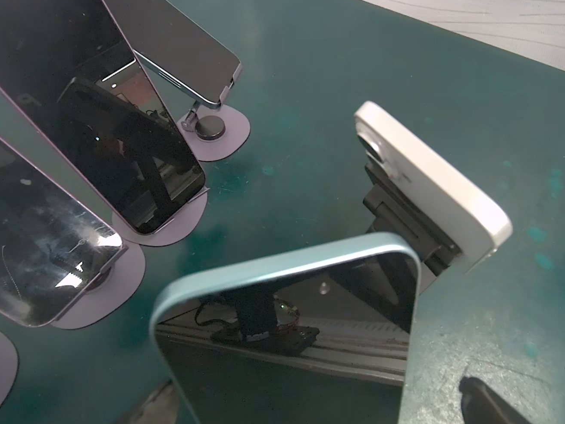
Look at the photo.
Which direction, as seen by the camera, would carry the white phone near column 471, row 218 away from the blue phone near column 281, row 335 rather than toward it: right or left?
right
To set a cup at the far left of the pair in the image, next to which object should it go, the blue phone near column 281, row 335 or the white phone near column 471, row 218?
the blue phone
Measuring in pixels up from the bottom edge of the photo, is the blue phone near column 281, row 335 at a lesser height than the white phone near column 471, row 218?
yes
